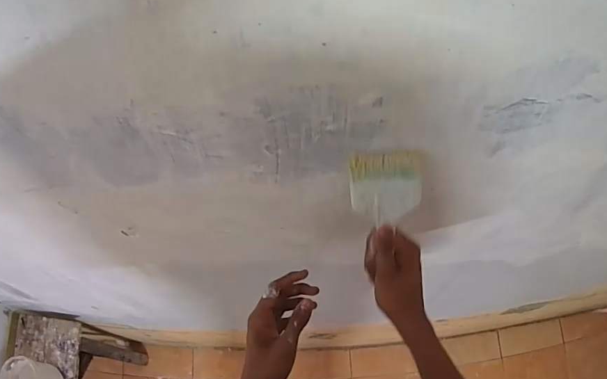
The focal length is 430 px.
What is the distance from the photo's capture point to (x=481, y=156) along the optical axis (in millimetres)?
409

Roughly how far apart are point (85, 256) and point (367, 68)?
23.93 inches

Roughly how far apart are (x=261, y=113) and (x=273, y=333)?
0.246m

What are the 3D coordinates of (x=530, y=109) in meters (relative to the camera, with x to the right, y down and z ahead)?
(0.204, -0.070, 0.342)

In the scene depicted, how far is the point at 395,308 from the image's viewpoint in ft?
1.490

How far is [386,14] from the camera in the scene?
0.258 metres

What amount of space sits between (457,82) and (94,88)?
29.4 centimetres

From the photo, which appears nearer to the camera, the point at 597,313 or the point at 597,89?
the point at 597,89

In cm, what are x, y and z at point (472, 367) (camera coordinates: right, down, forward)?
(63.1, 68.6, 143.8)

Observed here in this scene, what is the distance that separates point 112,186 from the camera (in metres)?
0.455

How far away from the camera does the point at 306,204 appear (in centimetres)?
50.0

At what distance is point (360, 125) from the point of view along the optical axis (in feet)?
1.185

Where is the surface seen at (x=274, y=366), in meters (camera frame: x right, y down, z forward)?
(-0.033, 0.191, 0.435)

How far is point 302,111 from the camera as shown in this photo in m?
0.348

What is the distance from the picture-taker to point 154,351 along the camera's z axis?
60.34 inches

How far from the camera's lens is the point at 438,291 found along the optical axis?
919mm

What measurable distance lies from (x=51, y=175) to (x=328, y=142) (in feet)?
1.032

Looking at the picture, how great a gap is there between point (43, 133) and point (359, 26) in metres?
0.311

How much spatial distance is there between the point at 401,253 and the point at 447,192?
8.9cm
